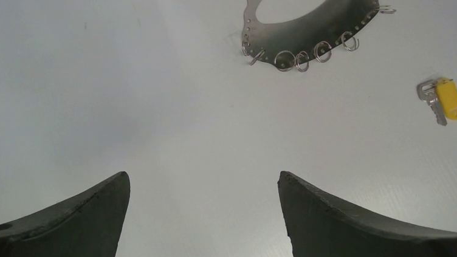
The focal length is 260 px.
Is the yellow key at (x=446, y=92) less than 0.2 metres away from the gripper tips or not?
Nope.
